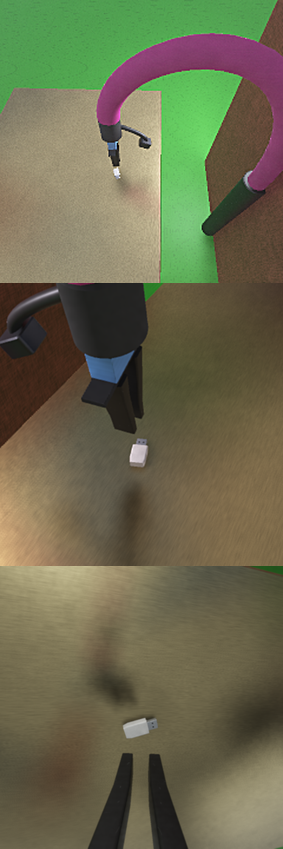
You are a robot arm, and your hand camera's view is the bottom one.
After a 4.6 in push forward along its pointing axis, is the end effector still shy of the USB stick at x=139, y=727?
No.
